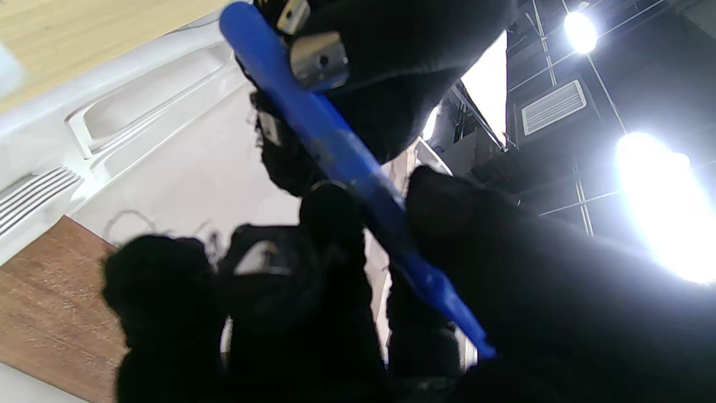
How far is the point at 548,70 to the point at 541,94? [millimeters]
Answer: About 639 millimeters
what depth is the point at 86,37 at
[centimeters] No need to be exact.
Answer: About 42 centimeters
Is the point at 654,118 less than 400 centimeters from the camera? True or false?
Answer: True
